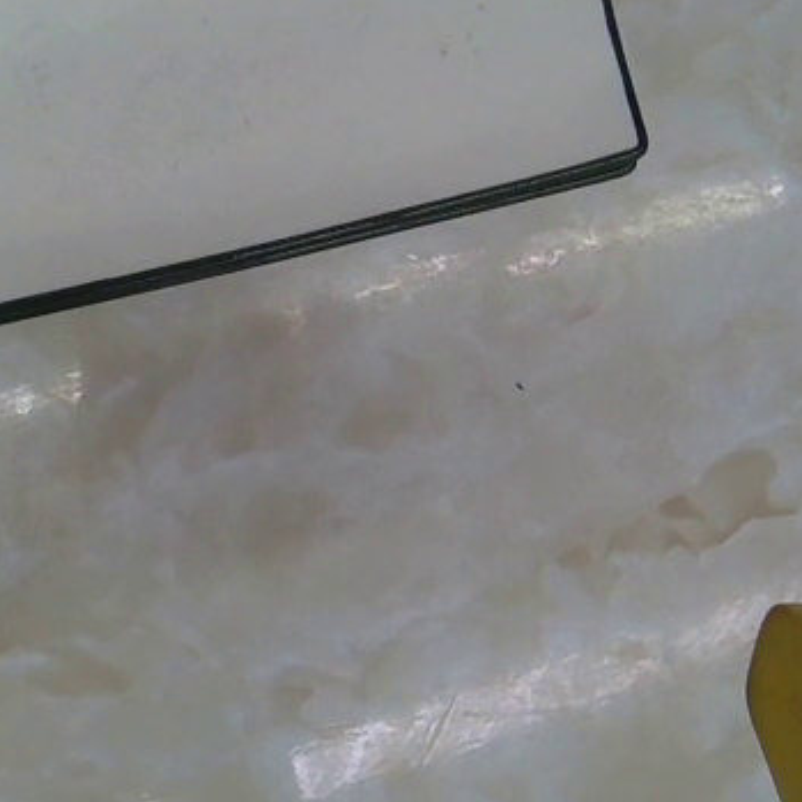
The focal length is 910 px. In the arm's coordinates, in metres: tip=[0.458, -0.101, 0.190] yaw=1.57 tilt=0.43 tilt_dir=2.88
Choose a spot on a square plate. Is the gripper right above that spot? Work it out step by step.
Square plate: pixel (118, 26)
Where the gripper would land: (231, 406)
Offset right in the picture ≈ -0.030 m
Offset up in the picture ≈ 0.101 m
Picture right, in the arm's axes = (cos(yaw), sin(yaw)) = (cos(1.57), sin(1.57)) = (0.001, 1.000)
Picture up, in the arm's axes = (-sin(yaw), cos(yaw)) = (-1.000, 0.001)
Move = offset right × picture right + offset up × picture up = -0.030 × (0.001, 1.000) + 0.101 × (-1.000, 0.001) = (-0.101, -0.030) m
Target = tip + move = (0.458, -0.101) + (-0.101, -0.030) = (0.357, -0.131) m
Distance to move = √((-0.101)² + (-0.030)²) = 0.105 m
Lined up (within 0.02 m)? 0.105 ≥ 0.02, so no
